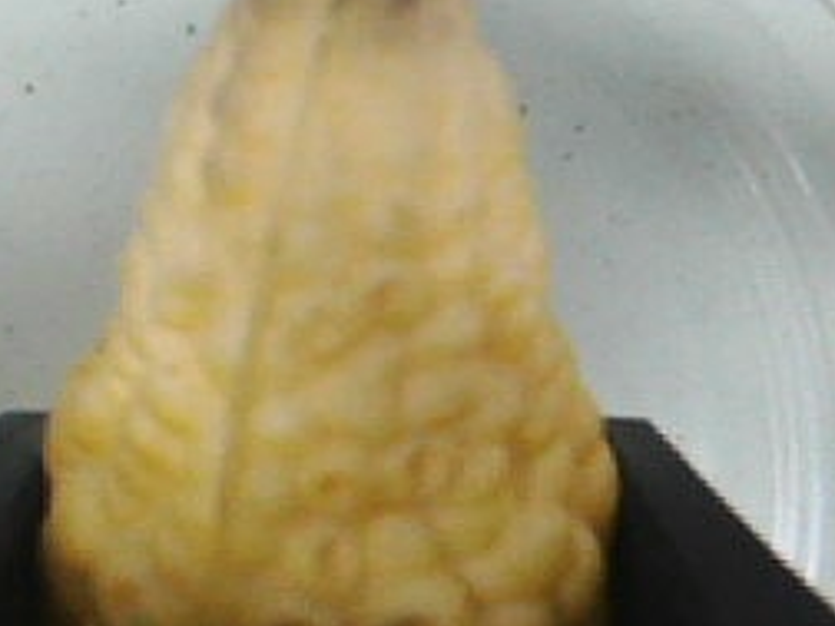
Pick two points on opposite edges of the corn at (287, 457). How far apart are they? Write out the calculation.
Physical size: about 3.5 cm
Edge pixels: (48, 451), (608, 467)
Size in pixels = sqrt((608 - 48)^2 + (467 - 451)^2) = 560 px
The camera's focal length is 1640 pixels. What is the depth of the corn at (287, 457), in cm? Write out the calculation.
Distance = focal length * physical size / size in pixels = 1640 * 3.5 / 560 = 10.2 cm
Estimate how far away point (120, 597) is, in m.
0.097
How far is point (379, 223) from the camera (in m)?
0.101
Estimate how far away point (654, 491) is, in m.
0.104
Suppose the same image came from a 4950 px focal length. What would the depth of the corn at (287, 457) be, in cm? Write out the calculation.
Distance = focal length * physical size / size in pixels = 4950 * 3.5 / 560 = 30.9 cm
